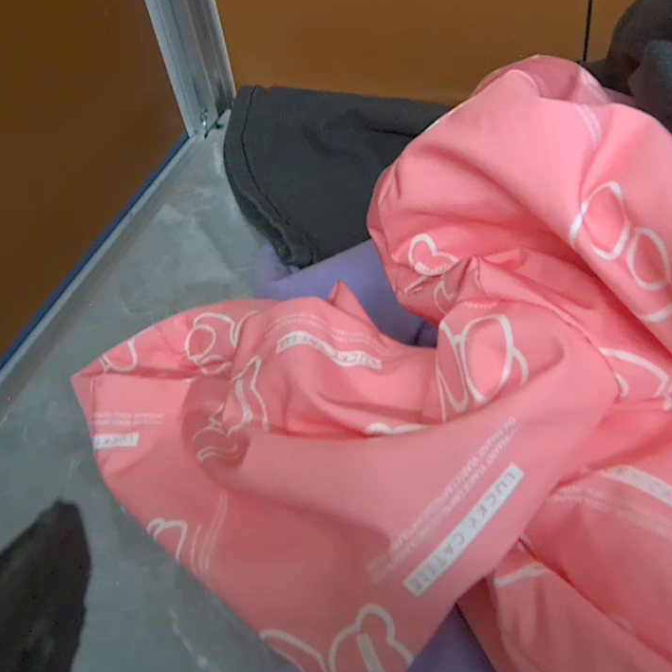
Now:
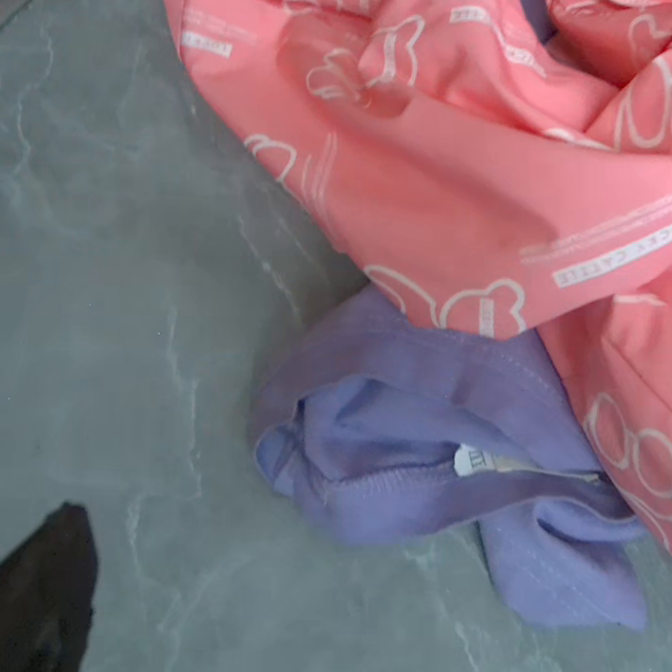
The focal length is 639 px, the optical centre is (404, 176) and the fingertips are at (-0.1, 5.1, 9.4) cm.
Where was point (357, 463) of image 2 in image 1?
out of view
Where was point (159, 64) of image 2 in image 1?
[89, 472]
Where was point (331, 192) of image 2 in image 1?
[216, 559]
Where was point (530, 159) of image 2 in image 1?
[347, 467]
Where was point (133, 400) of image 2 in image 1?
out of view
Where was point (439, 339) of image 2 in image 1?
out of view
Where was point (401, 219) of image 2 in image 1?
[274, 570]
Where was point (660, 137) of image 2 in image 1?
[465, 397]
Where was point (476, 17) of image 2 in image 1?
[295, 341]
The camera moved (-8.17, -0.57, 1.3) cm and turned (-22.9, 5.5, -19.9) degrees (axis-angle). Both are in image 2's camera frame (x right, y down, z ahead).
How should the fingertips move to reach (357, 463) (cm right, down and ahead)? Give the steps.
In image 1: out of view, so can't triangulate
Depth by eye ≈ 21.8 cm
Right of the camera ≈ -1.6 cm
Down from the camera ≈ 9.2 cm
Offset = (right, down, depth) - fingertips = (-1.6, 9.2, 21.8) - (-0.1, 5.1, 9.4) = (-1.5, 4.1, 12.4) cm
Between the fingers? no
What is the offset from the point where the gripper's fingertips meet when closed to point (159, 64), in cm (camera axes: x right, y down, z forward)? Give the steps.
In image 1: (89, 472)
Lens distortion: small
Without the rotation = (89, 472) rotated by (22.9, -5.5, 19.9) degrees = (-6, 80)
Parallax in x = -6 - 159 = -165 px
Pixels from centre = -6 - 404 = -410 px
Depth = (focal length × move right - pixels from centre × move ahead) / parallax = (639 × (-8.17) - (-410) × 1.3) / (-165) = (-5220.63 - (-533)) / (-165) = -4687.63 / (-165) = 28.4 cm
Right of the camera ≈ -10.9 cm
Down from the camera ≈ -4.7 cm
Offset = (right, down, depth) - fingertips = (-10.9, -4.7, 28.4) - (-0.1, 5.1, 9.4) = (-10.8, -9.8, 19.0) cm
Between the fingers? no
